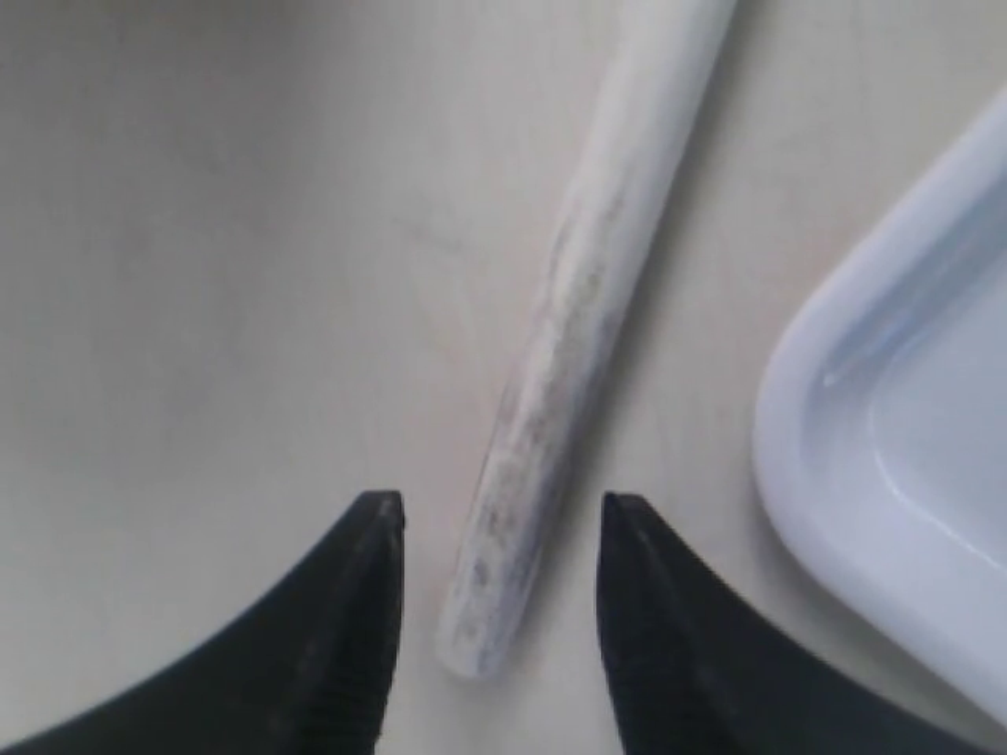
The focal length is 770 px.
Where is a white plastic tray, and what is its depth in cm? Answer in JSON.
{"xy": [883, 412], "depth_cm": 12.0}
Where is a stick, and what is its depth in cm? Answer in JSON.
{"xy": [658, 74], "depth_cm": 11.9}
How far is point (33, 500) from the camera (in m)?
0.191
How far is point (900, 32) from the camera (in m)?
0.108
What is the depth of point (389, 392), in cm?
15.1
